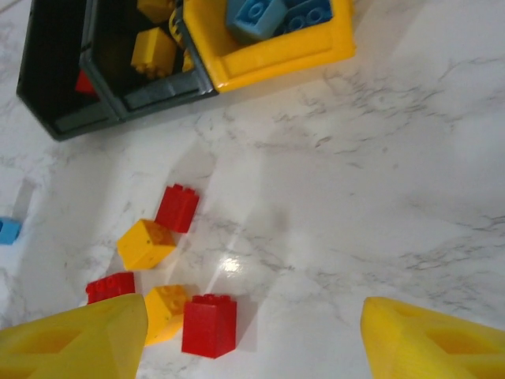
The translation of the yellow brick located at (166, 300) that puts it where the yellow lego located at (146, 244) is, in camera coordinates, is 0.023 meters to the left, 0.044 meters up and 0.019 meters forward.
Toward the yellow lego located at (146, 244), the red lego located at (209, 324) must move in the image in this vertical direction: up.
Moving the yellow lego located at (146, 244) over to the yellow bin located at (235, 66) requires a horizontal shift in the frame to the right.
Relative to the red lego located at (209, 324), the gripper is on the right.
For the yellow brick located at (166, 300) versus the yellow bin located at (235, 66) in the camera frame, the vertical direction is down.
